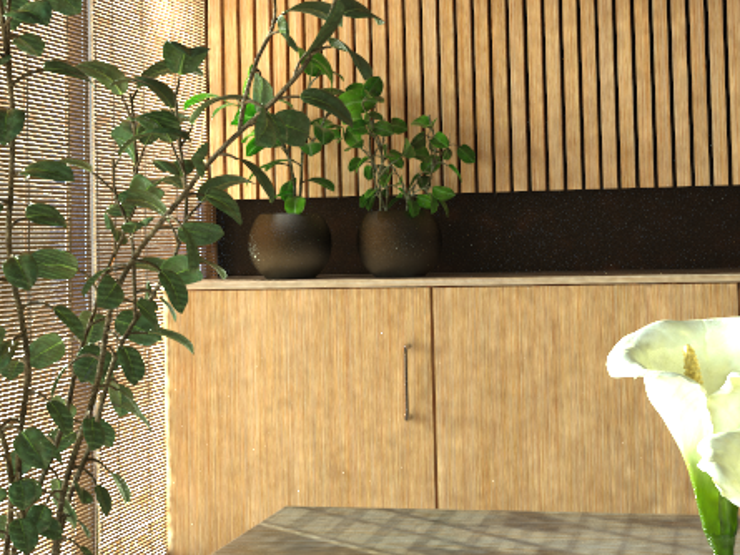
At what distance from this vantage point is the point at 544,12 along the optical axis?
22.3ft

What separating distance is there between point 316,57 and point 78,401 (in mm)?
1855

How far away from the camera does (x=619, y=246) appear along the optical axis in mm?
6755

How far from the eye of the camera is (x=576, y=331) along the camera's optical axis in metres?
6.01

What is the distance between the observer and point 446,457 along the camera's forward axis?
6147 millimetres

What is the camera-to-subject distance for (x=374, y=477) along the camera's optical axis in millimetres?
6218

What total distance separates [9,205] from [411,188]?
2554 mm

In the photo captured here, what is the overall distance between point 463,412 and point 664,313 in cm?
92

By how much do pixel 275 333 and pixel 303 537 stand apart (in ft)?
12.1

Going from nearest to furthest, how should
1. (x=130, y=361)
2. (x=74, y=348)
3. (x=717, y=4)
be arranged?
(x=130, y=361) → (x=74, y=348) → (x=717, y=4)

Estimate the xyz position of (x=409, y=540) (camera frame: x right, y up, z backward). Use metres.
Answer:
(0.07, -0.45, -2.57)

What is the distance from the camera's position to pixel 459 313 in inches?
241

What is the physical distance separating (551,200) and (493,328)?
98 cm

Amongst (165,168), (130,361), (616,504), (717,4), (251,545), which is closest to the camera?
(251,545)

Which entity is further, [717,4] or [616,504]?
[717,4]

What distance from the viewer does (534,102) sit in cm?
662

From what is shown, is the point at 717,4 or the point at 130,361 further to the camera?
the point at 717,4

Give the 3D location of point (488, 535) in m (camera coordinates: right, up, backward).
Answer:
(0.20, -0.45, -2.60)

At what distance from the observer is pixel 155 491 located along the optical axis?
632 cm

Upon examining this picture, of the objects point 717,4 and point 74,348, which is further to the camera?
point 717,4

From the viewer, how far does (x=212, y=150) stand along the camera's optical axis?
22.9 feet

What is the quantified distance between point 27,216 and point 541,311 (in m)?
2.48

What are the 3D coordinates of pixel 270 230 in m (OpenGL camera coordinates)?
(-0.44, 0.21, -6.43)
